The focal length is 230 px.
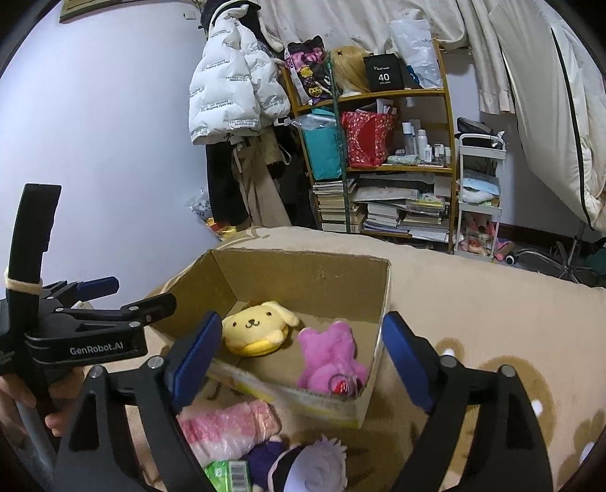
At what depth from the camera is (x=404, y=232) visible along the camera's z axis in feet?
3.313

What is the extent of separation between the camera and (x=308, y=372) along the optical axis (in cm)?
22.1

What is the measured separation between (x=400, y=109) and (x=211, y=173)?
1.000 meters

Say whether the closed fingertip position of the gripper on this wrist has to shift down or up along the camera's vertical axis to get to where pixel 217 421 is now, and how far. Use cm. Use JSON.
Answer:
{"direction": "down", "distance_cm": 12.4}

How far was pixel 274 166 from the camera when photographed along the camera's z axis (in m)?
1.151

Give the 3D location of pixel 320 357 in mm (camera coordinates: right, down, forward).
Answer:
(19, 107, 218)

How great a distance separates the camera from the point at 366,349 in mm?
255

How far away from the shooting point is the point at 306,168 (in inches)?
46.71

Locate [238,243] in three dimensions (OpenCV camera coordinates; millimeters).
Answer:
(-170, -21, 613)

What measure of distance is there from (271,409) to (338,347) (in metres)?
0.108

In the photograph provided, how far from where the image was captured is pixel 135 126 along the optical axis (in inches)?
34.11

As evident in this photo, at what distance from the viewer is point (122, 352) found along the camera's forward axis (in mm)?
89

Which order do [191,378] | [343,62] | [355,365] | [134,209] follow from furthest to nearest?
[134,209]
[343,62]
[355,365]
[191,378]

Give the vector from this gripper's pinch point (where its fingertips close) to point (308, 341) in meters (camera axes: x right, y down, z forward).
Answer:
(0.007, 0.064, 0.119)

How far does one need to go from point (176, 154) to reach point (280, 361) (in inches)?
49.57

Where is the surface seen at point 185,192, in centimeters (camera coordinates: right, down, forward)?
(-66.0, -33.2, 118.2)

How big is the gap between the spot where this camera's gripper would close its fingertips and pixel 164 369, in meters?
0.081

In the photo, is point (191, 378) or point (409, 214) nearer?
point (191, 378)

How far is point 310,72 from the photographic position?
79.5 centimetres

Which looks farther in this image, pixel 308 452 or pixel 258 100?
pixel 258 100

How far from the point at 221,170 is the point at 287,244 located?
730 mm

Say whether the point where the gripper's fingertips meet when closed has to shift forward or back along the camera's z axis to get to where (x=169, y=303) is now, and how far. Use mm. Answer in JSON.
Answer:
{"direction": "forward", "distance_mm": 29}

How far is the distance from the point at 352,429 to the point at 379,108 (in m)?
0.996

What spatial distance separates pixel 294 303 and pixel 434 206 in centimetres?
86.2

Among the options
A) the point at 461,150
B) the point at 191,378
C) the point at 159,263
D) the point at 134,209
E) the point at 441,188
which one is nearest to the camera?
the point at 191,378

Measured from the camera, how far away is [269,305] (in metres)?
0.297

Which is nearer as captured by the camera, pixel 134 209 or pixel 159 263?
pixel 134 209
